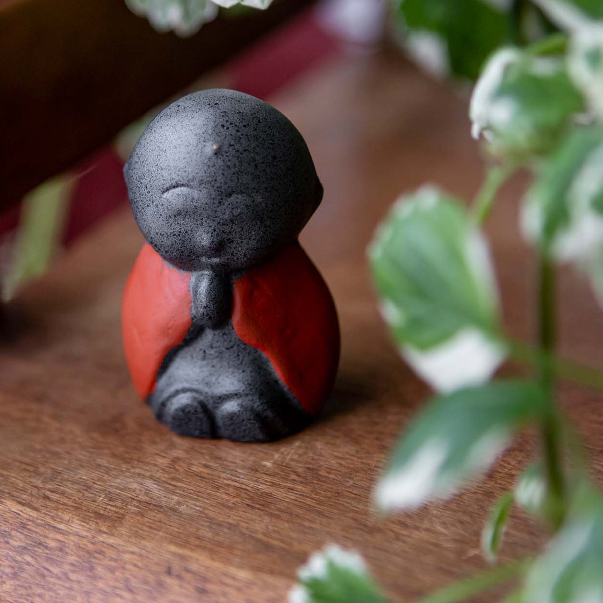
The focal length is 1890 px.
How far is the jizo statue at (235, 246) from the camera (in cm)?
40.0
